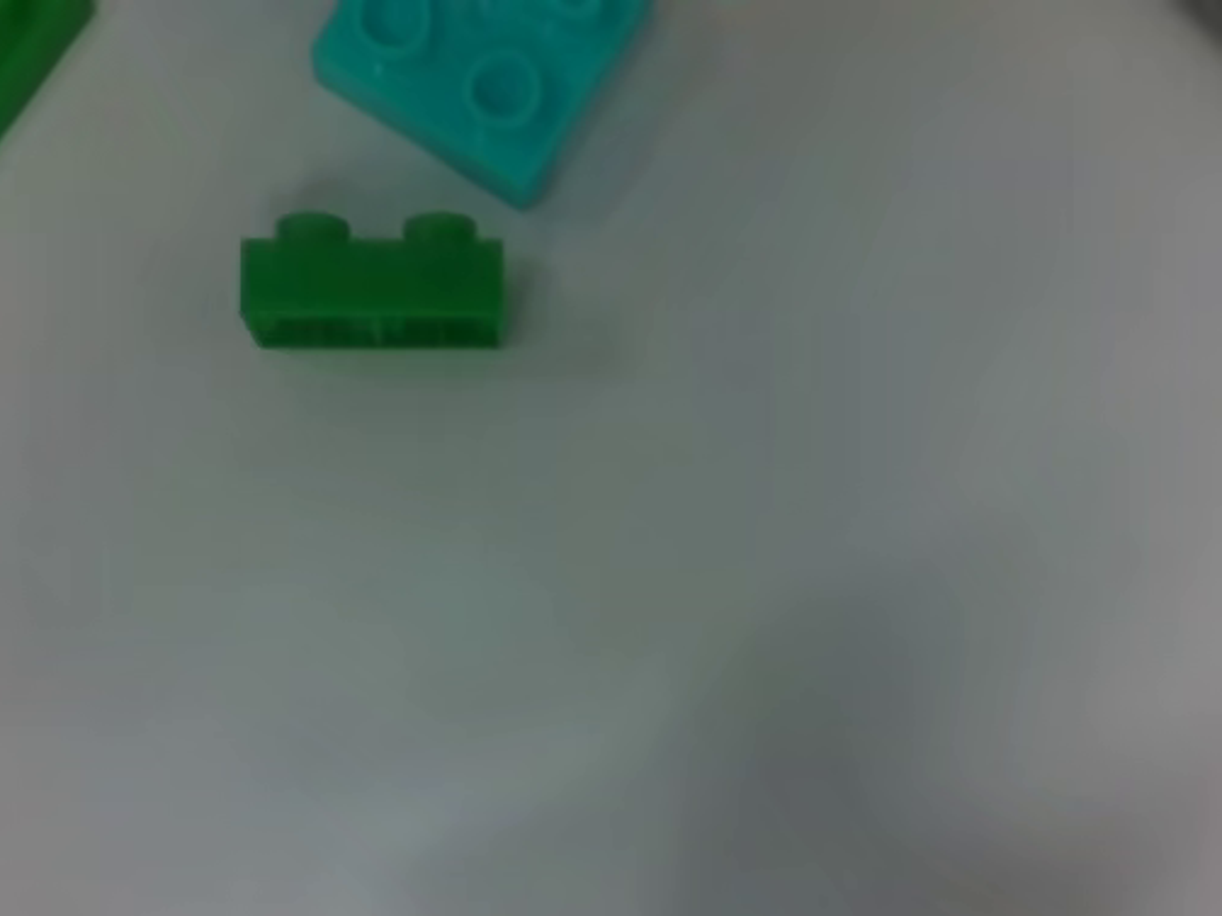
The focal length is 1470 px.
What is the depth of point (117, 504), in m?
0.19
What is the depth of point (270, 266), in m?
0.18
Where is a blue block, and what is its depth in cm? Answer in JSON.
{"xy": [489, 83], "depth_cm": 17.9}
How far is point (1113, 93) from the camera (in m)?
0.19
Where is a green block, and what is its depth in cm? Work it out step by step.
Pixel: (317, 285)
Endpoints: (241, 280), (504, 280)
Apparent size = 504 − 241 = 263 px
Physical size ≈ 3.1 cm
Depth = focal length × physical size / apparent size = 1470 × 3.1 / 263 = 17.3 cm
